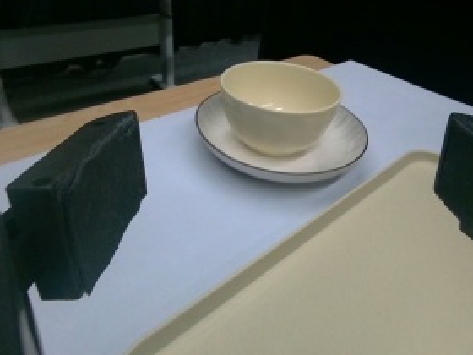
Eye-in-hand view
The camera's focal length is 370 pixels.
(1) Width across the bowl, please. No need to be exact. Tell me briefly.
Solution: Looks like 105 mm.
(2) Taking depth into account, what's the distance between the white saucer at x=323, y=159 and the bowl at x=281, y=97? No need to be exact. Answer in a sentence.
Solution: The distance is about 92 mm.
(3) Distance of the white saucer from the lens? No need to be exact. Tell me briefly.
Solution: 382 mm, roughly.
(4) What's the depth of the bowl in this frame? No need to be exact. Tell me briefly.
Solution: 423 mm or so.
